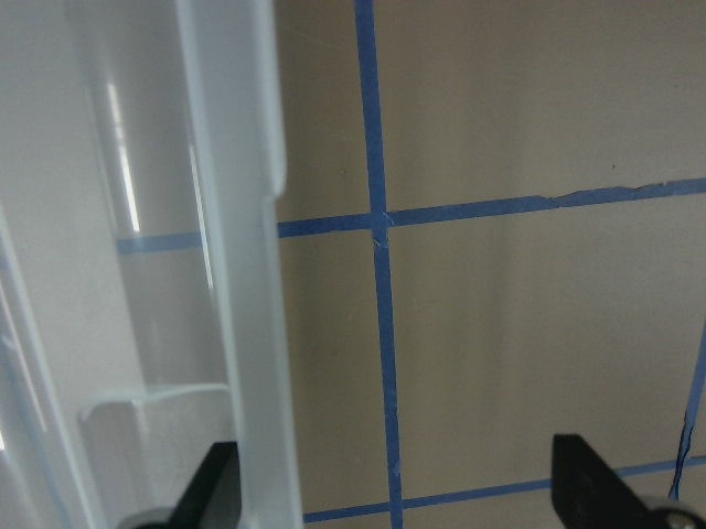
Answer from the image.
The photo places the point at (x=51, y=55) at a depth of 266 millimetres.
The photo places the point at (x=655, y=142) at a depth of 319 millimetres.
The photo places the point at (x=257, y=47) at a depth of 275 millimetres.
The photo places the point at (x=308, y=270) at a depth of 327 millimetres.
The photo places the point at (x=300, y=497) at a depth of 400 millimetres.
